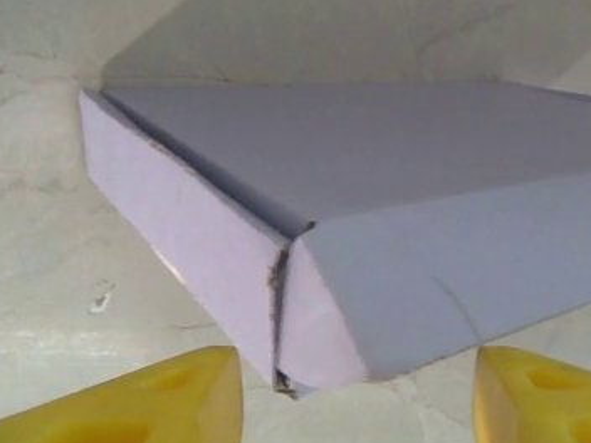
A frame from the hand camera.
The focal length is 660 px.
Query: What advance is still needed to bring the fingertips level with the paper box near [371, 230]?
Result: 3 centimetres
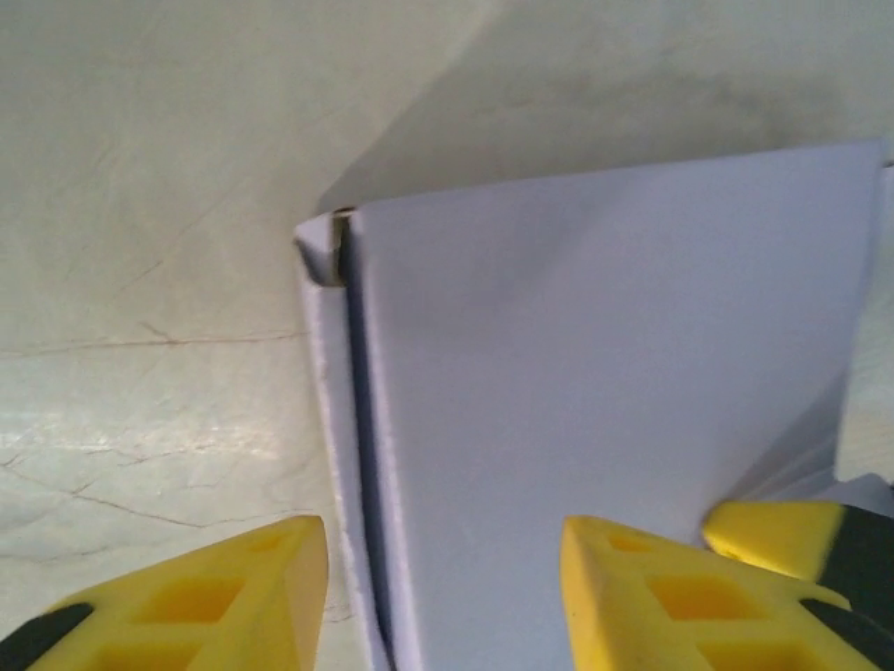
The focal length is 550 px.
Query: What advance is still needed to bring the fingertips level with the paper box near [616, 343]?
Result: 7 centimetres
